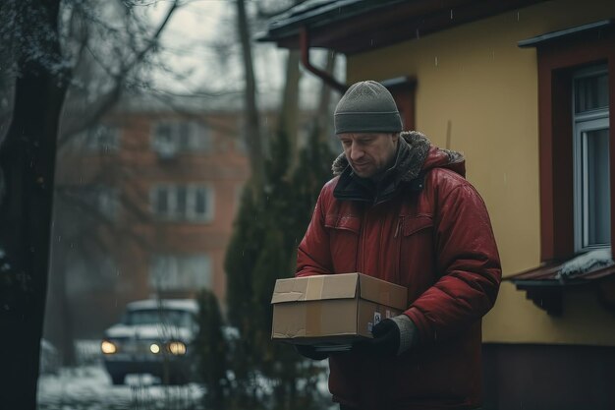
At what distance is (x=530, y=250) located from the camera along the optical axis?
10.4m

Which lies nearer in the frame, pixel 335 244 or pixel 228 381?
pixel 335 244

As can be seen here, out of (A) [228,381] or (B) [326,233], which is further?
(A) [228,381]

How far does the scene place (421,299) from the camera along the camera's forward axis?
172 inches

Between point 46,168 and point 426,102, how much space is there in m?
3.75

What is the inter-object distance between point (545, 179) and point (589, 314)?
126 cm

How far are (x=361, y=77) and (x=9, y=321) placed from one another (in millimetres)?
4913

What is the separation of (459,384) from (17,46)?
261 inches

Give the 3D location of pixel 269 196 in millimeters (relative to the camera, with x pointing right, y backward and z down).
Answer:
(-439, -14297, -103)

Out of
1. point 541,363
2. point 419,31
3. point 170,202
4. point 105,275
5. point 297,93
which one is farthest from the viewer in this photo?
point 170,202

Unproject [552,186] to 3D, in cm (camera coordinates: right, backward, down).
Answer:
(200, -1005, -15)

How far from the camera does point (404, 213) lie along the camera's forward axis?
4543 mm

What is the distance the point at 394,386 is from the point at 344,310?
1.09 ft

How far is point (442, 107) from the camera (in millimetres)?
11828

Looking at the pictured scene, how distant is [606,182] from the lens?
9.80 meters

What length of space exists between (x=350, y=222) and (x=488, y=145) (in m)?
6.60

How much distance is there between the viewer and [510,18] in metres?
10.9

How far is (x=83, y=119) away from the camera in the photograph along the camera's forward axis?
26.6m

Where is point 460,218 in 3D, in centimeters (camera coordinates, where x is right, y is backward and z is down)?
(55, -441, 5)

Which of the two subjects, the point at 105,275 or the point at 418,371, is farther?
the point at 105,275

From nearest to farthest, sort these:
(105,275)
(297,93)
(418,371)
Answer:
1. (418,371)
2. (297,93)
3. (105,275)

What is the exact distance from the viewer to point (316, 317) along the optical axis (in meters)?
4.50

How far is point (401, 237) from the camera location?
14.8 feet
